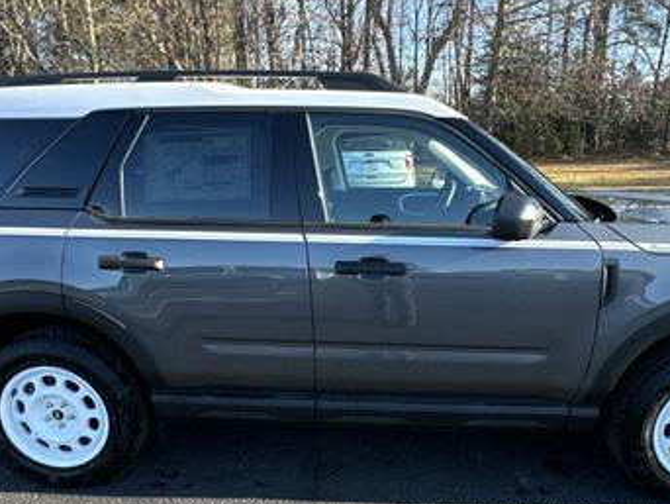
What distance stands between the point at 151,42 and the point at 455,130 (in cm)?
1926

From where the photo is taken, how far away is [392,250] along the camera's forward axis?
2.70 metres

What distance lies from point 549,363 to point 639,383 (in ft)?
1.37

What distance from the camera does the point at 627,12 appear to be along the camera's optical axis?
2182cm

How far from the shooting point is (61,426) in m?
3.05

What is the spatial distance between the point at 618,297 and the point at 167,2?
64.8 ft

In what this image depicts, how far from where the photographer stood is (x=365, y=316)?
2.76m

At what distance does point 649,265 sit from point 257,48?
64.9 feet

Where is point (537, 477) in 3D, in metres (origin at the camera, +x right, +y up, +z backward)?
(0.98, -1.09, -3.01)

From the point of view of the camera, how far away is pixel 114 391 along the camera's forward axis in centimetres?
295

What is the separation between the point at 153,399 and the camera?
9.80 feet

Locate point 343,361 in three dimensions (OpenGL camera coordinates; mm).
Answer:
(41, -495, -2823)

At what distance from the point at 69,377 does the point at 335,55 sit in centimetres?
1904

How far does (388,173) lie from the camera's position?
3.00 metres

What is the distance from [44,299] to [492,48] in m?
19.2

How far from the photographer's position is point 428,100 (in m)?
2.90

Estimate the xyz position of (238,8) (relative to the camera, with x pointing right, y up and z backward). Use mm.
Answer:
(-3026, 7579, -20227)

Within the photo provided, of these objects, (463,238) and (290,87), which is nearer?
(463,238)

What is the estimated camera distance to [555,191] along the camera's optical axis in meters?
2.87
